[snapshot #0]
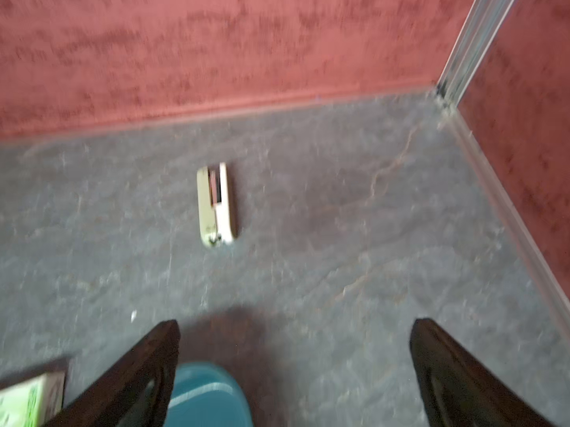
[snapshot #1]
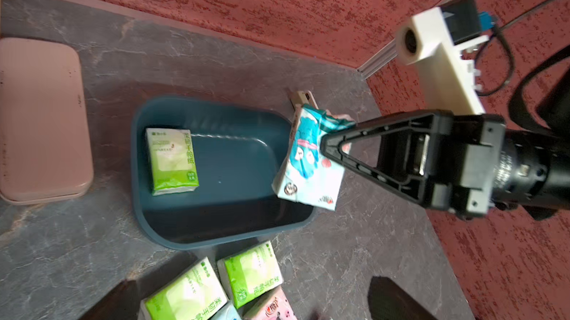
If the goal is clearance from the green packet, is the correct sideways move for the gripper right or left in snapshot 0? Right.
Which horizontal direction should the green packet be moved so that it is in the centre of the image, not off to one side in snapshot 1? Right.
